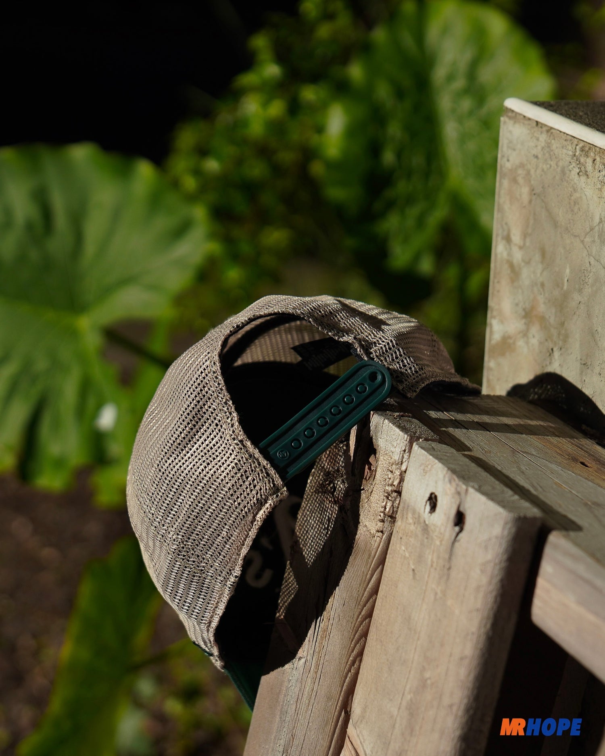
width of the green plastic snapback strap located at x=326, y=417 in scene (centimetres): 2.2
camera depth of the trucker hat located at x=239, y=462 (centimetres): 50.3
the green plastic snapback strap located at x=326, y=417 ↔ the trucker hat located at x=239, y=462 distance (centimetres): 5.0
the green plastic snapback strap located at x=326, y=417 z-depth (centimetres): 50.0
